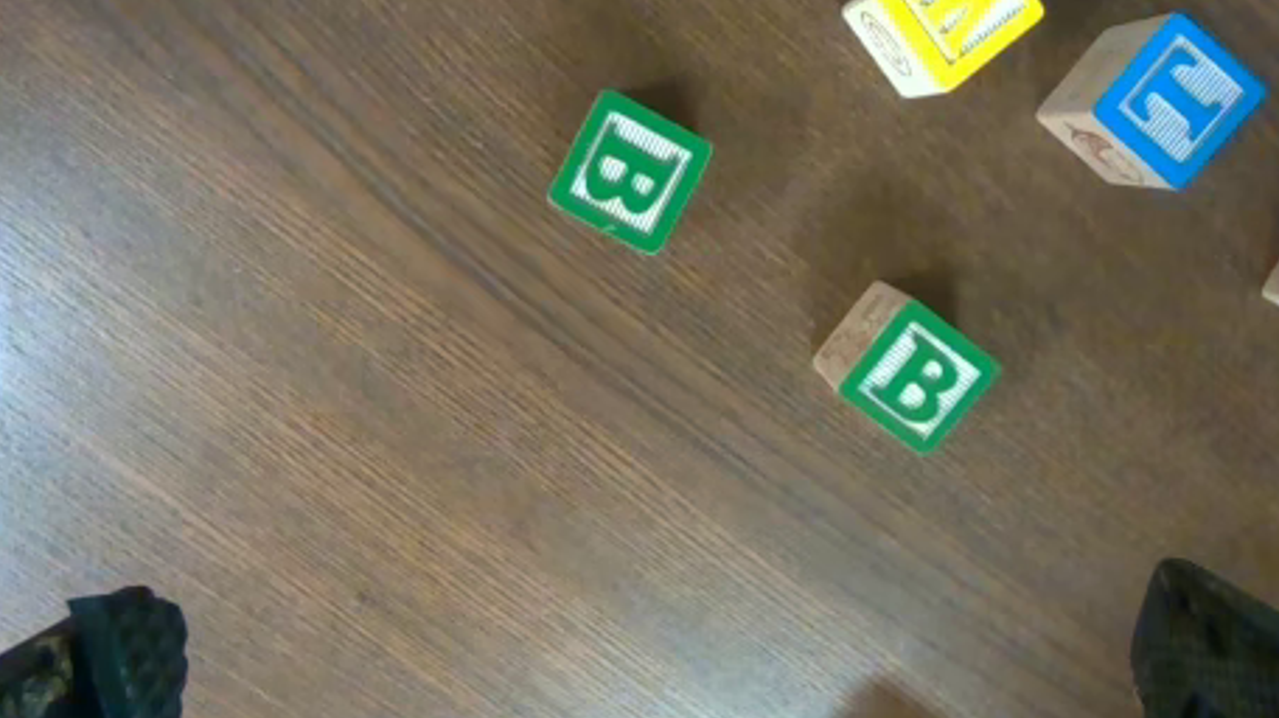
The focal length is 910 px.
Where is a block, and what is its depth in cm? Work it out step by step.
Location: (1156, 96)
Edge pixels: (1090, 48), (1211, 157)
Size in pixels = √((1211 − 1090)² + (157 − 48)²) = 163 px
Actual size ≈ 4.0 cm
Depth = focal length × actual size ÷ size in pixels = 910 × 4.0 ÷ 163 = 22.3 cm
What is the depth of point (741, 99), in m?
0.24
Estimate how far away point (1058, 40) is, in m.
0.24
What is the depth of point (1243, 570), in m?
0.27
